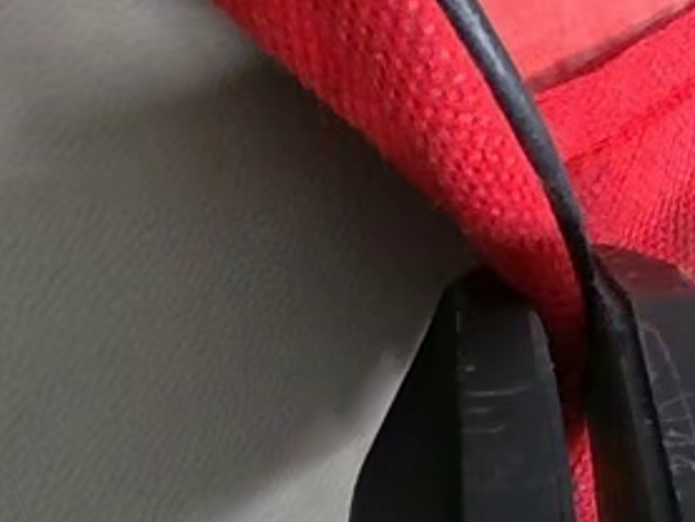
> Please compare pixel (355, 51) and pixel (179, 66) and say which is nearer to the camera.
Pixel (355, 51), I think.
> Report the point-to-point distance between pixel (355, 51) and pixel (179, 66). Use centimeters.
Roughly 2.6 centimetres in a straight line.
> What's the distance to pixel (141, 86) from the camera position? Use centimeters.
Roughly 8.8 centimetres.
